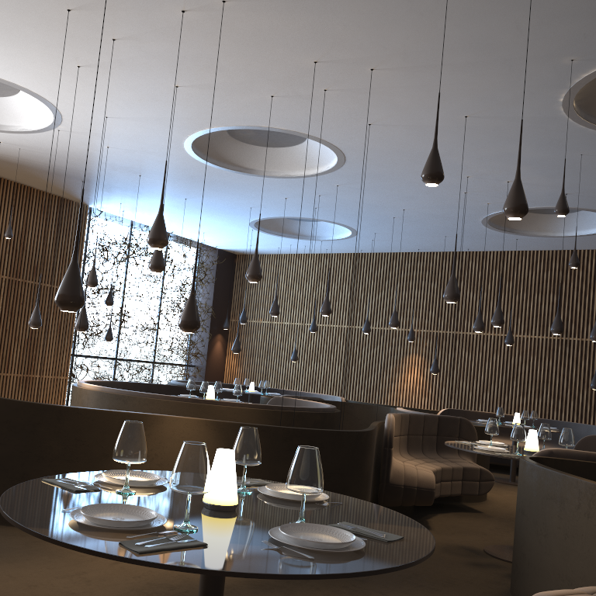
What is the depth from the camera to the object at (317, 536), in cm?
235.6
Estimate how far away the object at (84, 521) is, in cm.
236.4
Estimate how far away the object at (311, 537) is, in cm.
235.5
